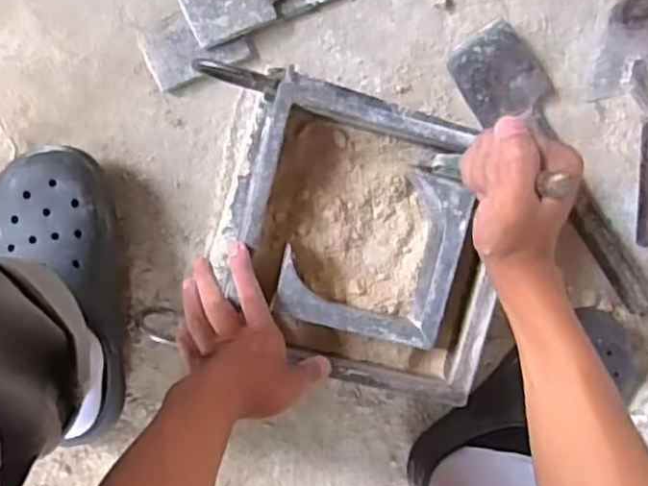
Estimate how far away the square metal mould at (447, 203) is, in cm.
57.4
